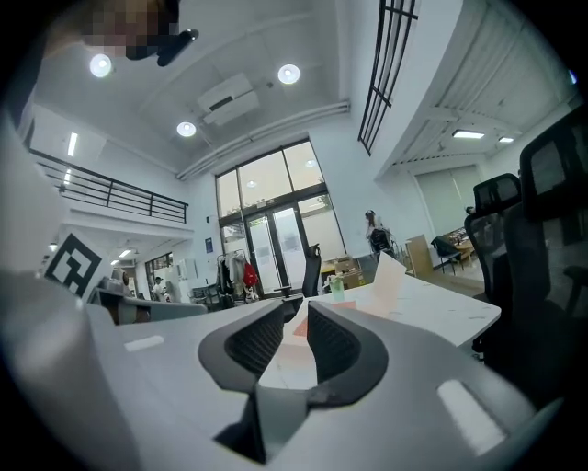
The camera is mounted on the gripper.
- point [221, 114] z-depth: 2.71 metres
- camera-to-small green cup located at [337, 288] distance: 0.73 metres
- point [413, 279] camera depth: 0.62 metres
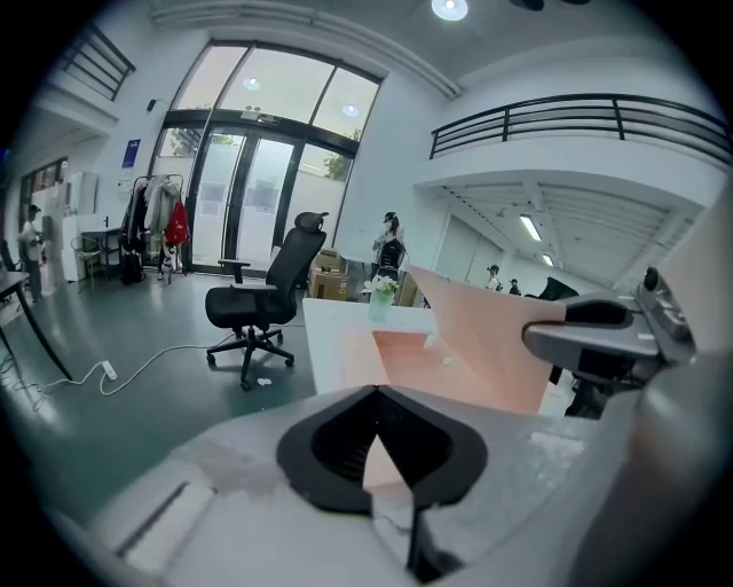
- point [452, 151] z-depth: 2.25 metres
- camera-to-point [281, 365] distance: 1.16 metres
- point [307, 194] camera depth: 2.51 metres
